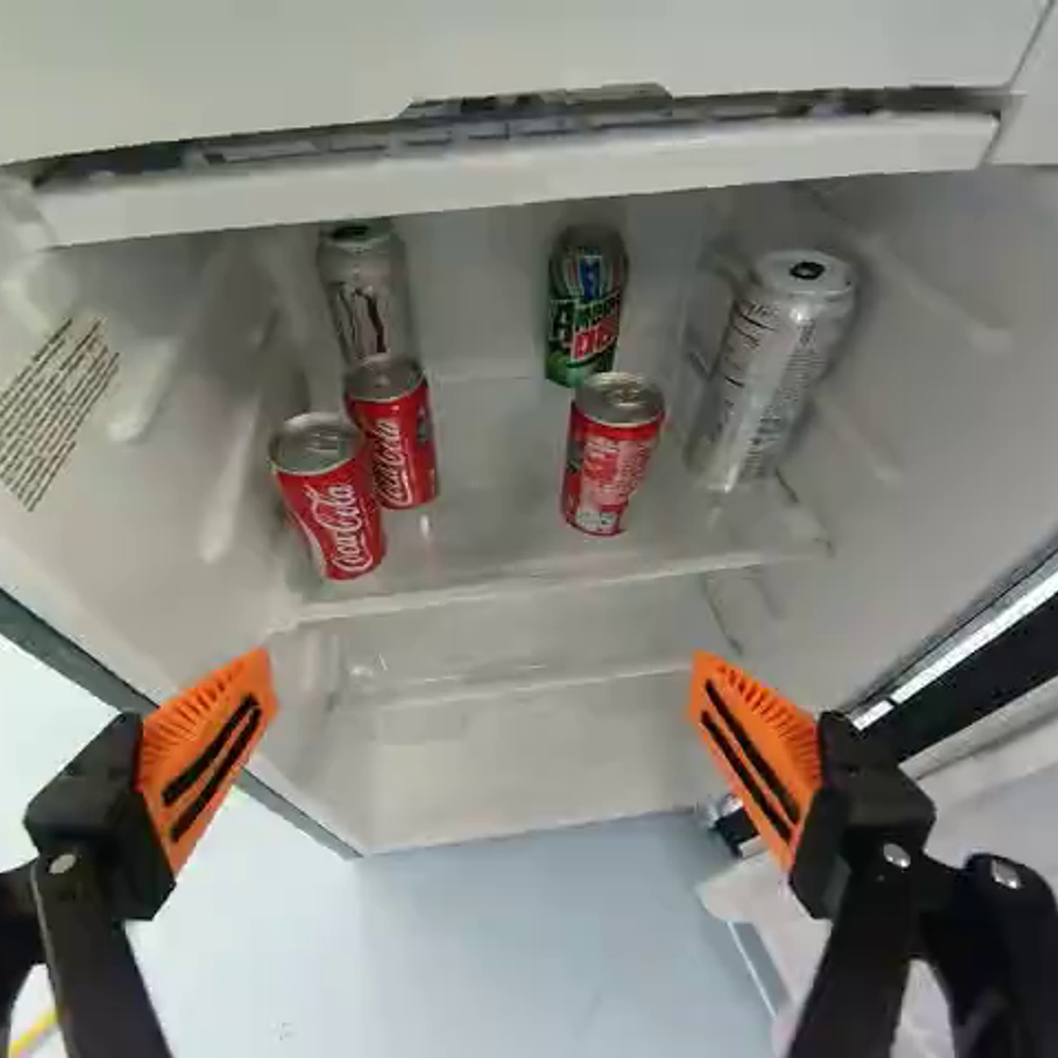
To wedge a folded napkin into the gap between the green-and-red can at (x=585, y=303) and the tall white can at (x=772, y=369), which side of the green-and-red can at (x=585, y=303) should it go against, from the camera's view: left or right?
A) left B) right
B
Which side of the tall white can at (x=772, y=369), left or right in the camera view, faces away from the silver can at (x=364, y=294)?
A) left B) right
B
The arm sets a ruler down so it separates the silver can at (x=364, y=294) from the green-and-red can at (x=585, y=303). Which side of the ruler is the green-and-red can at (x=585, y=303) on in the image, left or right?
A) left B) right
B
